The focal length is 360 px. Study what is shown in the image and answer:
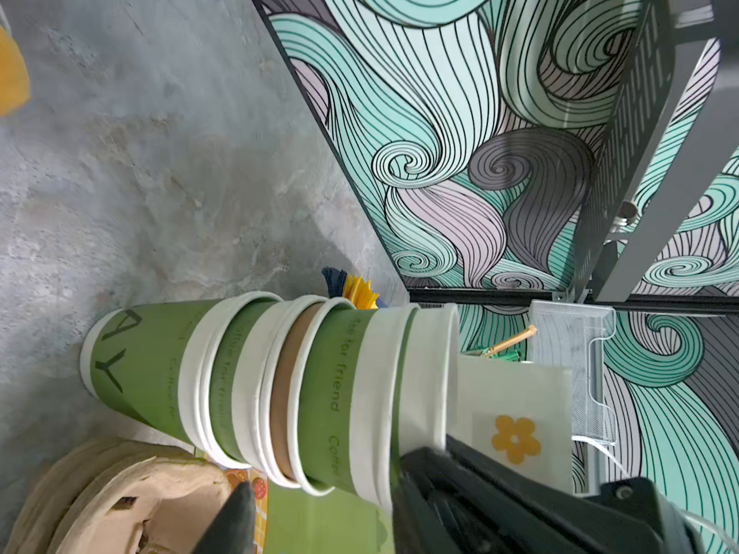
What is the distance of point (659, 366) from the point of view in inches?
34.04

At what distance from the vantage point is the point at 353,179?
667 mm

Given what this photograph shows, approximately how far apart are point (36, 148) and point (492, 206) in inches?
26.09

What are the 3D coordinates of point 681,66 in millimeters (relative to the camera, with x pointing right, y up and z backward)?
(208, 133, -280)

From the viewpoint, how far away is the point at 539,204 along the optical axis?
683 mm

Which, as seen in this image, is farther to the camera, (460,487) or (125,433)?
(125,433)

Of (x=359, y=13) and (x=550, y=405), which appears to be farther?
(x=359, y=13)

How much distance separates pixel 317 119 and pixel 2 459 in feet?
1.572

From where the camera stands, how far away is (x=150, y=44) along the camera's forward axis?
25.0 cm

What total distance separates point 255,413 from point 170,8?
29.6 centimetres

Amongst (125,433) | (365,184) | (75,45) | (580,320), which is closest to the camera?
(75,45)

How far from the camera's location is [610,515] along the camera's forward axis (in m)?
0.129

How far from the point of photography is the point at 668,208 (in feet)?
1.285

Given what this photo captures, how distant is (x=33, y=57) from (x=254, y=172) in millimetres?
196

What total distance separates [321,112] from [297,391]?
47.9 centimetres

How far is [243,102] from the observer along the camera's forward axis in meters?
0.349

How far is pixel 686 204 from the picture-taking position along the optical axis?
1.254 ft

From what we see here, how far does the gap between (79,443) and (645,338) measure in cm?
104.7

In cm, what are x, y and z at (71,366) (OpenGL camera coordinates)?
(-18.1, -5.1, -19.5)

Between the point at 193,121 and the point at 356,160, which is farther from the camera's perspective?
the point at 356,160

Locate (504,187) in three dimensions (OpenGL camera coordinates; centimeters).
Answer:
(22.4, 14.1, -65.6)

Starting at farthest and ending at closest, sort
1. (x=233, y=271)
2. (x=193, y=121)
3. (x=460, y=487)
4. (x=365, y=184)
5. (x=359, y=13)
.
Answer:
(x=365, y=184) > (x=359, y=13) > (x=233, y=271) > (x=193, y=121) > (x=460, y=487)

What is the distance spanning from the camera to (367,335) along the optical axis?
146 mm
